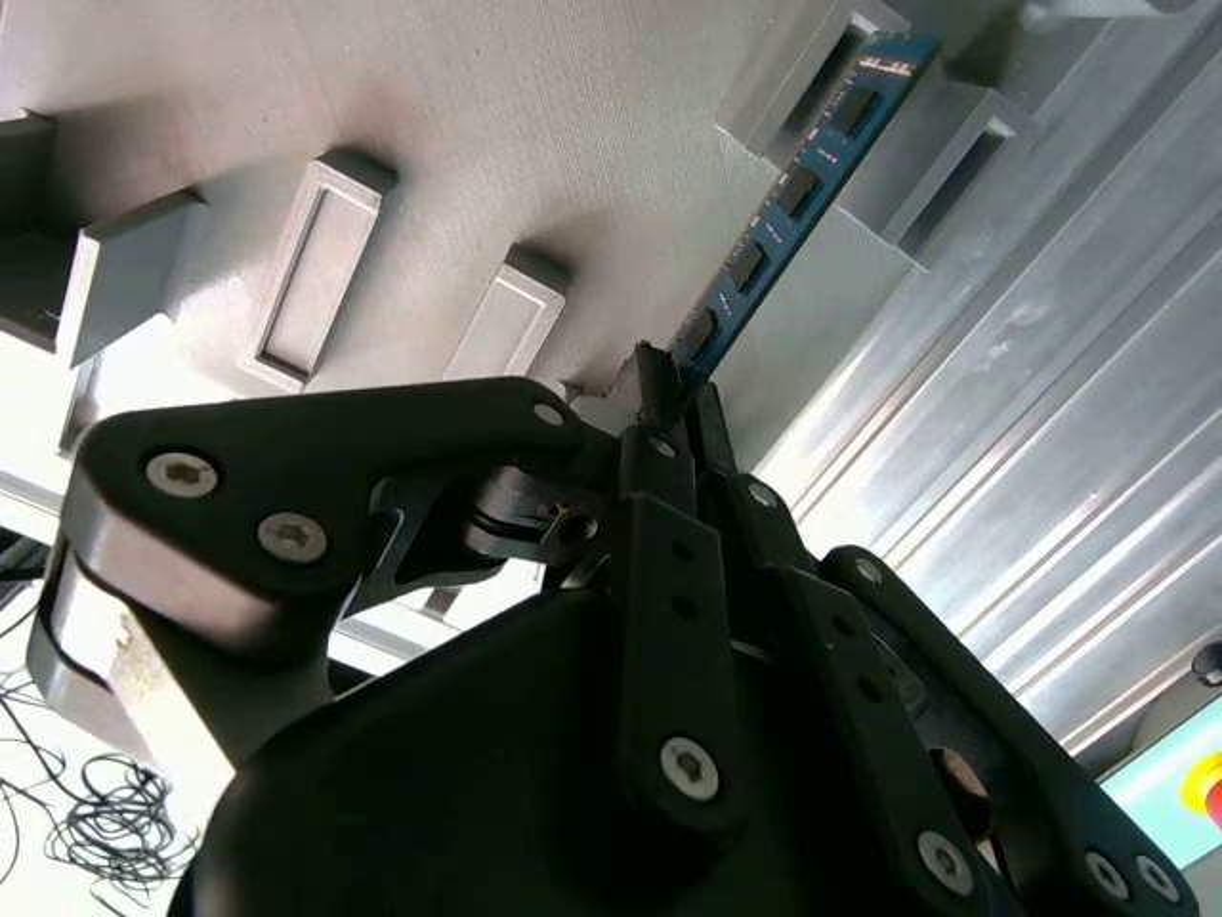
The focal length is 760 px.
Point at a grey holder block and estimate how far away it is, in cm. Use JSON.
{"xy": [340, 191], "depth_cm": 16.9}
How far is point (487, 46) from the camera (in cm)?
16.4
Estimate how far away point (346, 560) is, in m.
0.077
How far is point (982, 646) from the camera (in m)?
0.264
